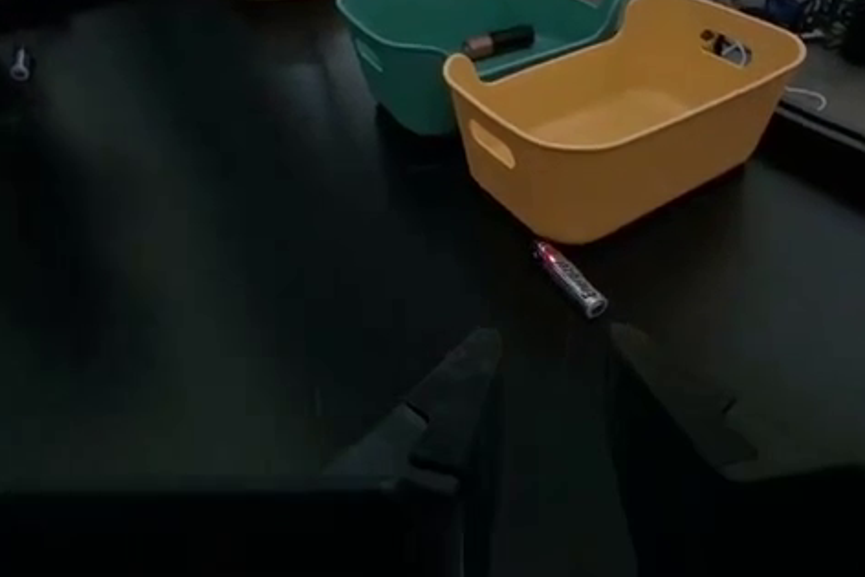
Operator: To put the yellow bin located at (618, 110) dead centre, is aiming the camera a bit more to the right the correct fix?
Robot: yes
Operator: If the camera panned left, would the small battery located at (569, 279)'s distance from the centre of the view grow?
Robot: yes
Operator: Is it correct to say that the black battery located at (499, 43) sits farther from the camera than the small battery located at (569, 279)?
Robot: yes
